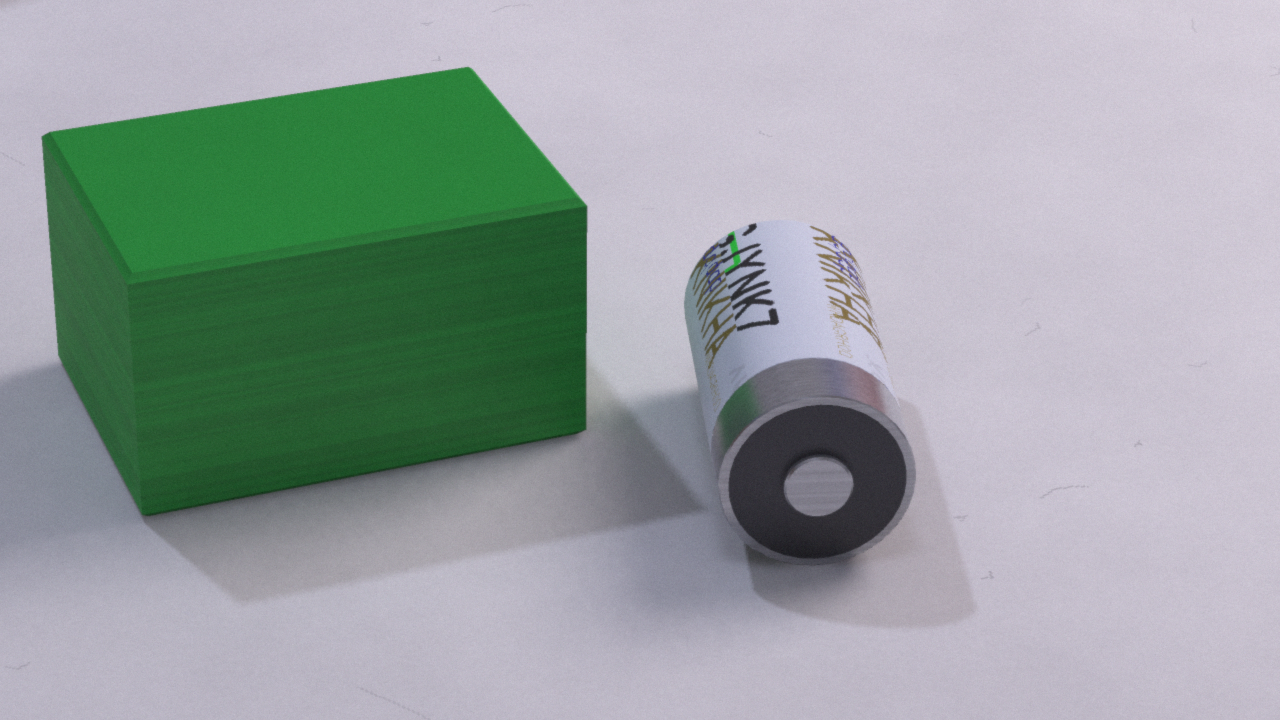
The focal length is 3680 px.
What's the distance to point (325, 190) from the camera position? -> 19.6 inches
How far does the camera sit from the block at pixel (316, 286)? -> 19.2 inches
Report the point-to-point distance between the block at pixel (316, 286) and the battery at pixel (797, 394). -> 2.6 inches
Find the distance between point (146, 105) and point (189, 307). -> 5.2 inches
How far is the battery at pixel (797, 394) from me, looking through this camera? -> 18.7 inches
Along the viewing direction, how far away is point (404, 219)? -> 19.3 inches
